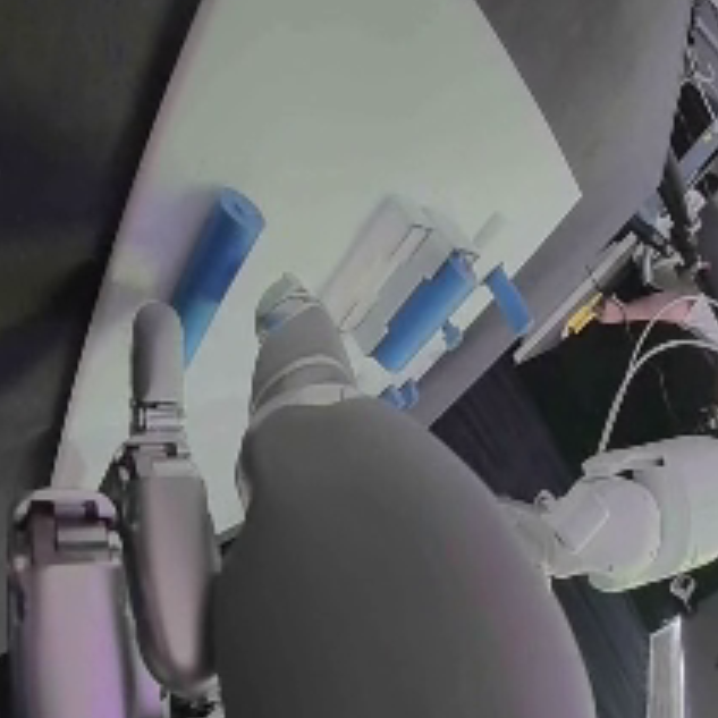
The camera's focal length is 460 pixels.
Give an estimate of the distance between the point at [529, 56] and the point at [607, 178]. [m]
0.304 m
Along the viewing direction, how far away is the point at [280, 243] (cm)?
15.8 cm
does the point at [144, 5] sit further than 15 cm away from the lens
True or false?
False
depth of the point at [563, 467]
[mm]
2652 mm
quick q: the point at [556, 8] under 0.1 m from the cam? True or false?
False
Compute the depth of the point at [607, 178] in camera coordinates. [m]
0.425 m
